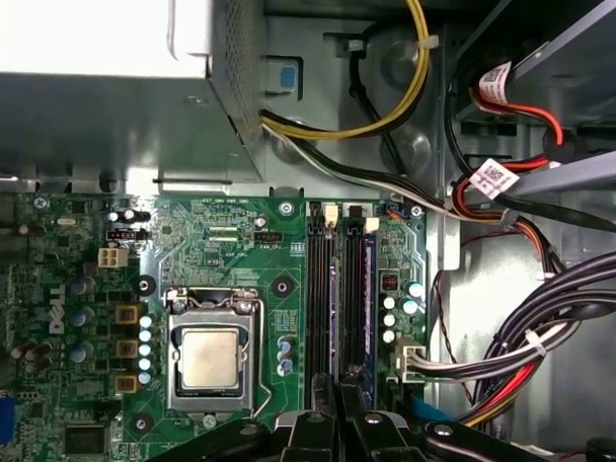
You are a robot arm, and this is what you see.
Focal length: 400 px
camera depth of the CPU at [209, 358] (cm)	21
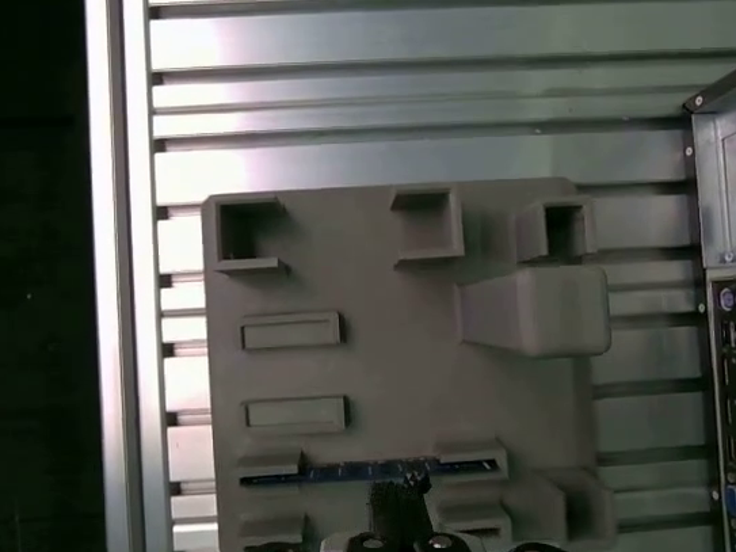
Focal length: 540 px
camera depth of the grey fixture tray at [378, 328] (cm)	30
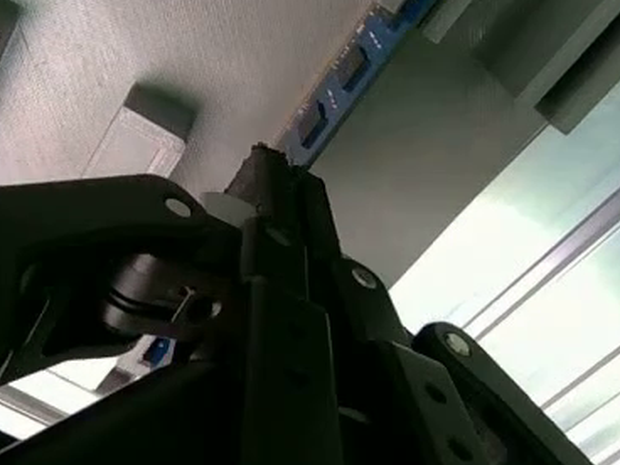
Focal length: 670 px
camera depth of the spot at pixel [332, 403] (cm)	8
